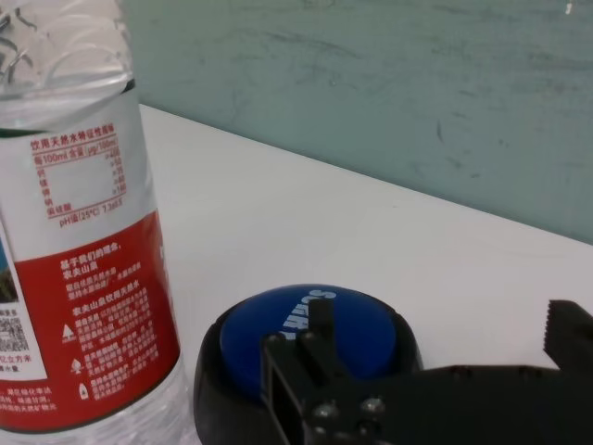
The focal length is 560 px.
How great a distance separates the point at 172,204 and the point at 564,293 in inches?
10.69

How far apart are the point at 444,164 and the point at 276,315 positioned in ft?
0.780

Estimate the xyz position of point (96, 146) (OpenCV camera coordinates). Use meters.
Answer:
(-0.052, -0.021, 0.141)

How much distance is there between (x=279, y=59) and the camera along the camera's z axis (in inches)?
19.97

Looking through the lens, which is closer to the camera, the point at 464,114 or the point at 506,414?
the point at 506,414

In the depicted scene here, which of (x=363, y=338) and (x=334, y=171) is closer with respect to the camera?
(x=363, y=338)

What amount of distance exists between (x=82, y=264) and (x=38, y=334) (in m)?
0.022

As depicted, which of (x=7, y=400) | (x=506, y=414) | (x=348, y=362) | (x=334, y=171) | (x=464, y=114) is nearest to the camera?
(x=506, y=414)

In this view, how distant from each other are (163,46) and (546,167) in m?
0.483

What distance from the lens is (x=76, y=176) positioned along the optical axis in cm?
13.8

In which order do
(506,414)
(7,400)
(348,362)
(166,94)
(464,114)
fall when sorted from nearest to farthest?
(506,414), (7,400), (348,362), (464,114), (166,94)

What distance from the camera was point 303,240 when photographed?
35.7 centimetres

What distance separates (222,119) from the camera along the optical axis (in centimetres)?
61.4

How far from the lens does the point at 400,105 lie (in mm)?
416

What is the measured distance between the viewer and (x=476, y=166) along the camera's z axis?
38.1cm

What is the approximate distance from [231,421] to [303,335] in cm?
5.2

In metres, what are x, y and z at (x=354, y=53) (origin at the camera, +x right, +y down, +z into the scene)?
(0.038, -0.137, 0.435)

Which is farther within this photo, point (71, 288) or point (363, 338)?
point (363, 338)

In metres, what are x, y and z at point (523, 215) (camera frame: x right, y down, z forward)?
(0.141, -0.010, 0.366)

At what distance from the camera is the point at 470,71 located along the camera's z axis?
363 mm

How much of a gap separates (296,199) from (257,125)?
0.174 m

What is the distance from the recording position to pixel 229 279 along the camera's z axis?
1.035ft

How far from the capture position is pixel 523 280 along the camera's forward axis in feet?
0.985
